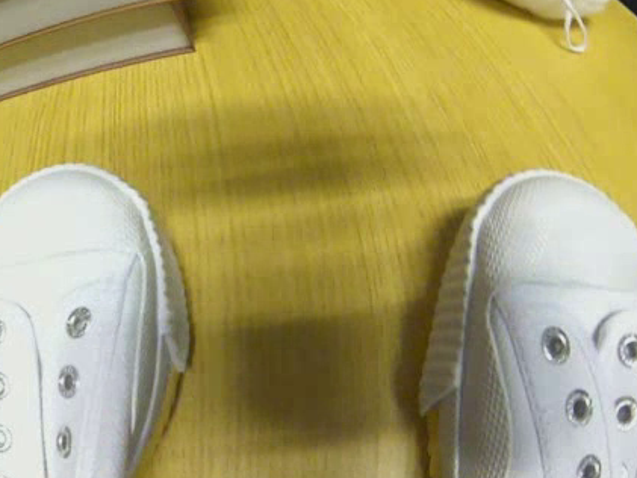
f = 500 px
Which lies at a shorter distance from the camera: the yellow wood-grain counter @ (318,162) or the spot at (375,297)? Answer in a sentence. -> Depth-wise, of the yellow wood-grain counter @ (318,162) and the spot at (375,297), the nearer is the spot at (375,297).
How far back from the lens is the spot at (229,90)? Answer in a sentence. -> The distance between the camera and the spot at (229,90) comes out to 22.6 cm.
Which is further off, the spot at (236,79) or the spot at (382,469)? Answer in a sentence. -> Depth comparison of the spot at (236,79) and the spot at (382,469): the farther is the spot at (236,79).
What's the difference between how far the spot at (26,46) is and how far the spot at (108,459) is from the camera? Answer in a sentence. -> The depth of the spot at (26,46) minus the depth of the spot at (108,459) comes out to 10.9 cm.
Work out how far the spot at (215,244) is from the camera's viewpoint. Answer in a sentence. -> Measured from the camera, the spot at (215,244) is 18.5 cm away.
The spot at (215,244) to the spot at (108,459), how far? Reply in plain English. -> Straight-line distance, the spot at (215,244) to the spot at (108,459): 10.1 cm.
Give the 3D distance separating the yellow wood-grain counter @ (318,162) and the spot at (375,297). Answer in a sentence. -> A straight line from the yellow wood-grain counter @ (318,162) to the spot at (375,297) would be 6.6 cm long.
